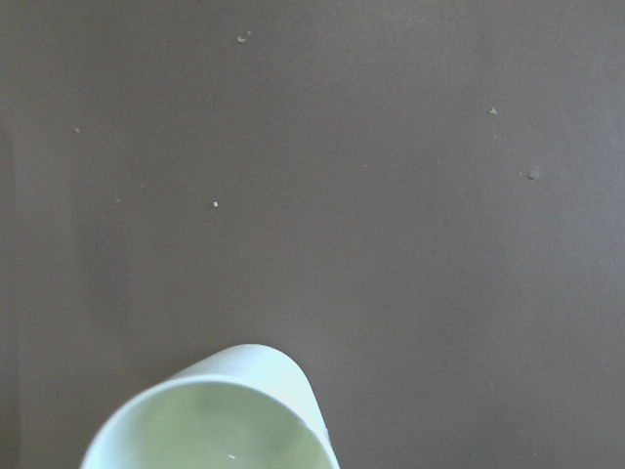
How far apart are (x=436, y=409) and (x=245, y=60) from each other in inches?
7.31

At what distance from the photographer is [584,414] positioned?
20.9 centimetres

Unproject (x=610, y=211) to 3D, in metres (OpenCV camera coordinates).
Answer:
(0.138, -0.010, 0.210)

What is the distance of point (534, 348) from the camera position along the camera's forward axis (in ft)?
0.688

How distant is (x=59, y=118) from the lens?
8.32 inches

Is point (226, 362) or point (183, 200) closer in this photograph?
point (226, 362)

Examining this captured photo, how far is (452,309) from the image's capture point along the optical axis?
21.0 cm

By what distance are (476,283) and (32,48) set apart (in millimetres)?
235

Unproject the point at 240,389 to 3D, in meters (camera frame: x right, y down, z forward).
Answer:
(-0.034, 0.073, 0.210)

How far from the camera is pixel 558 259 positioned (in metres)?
0.210

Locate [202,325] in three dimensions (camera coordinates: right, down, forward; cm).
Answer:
(-5.2, 4.3, 21.0)

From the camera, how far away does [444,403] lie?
210 mm

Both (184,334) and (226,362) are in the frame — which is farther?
(184,334)

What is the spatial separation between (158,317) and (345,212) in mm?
100

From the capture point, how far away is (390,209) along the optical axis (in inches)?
8.29

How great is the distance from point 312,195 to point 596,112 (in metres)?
0.138

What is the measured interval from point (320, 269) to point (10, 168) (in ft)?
0.502

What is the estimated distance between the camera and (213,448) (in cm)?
20.9

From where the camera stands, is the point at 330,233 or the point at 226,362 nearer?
the point at 226,362

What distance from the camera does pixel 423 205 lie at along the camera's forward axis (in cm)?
21.0

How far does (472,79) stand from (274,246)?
12.1 cm
